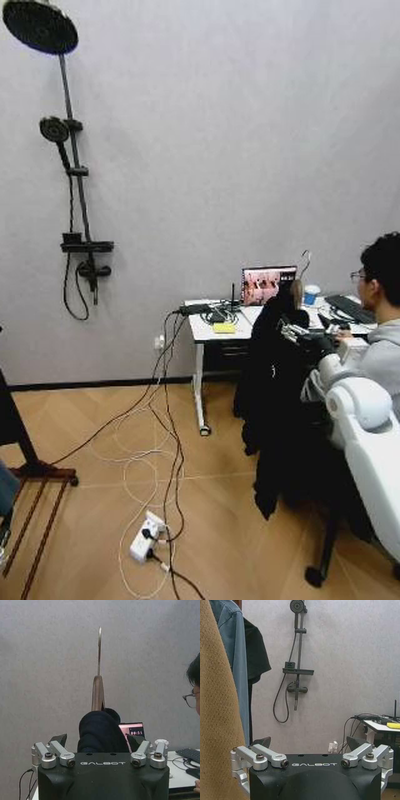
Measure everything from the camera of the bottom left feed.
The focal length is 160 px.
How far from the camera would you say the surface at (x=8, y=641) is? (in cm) Approximately 114.2cm
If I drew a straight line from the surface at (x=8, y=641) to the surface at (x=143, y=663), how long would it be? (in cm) Approximately 102.6cm
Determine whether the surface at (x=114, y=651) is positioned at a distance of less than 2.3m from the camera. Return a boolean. True
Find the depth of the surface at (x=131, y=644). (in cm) Approximately 130.1cm
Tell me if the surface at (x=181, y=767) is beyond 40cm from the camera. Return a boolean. True
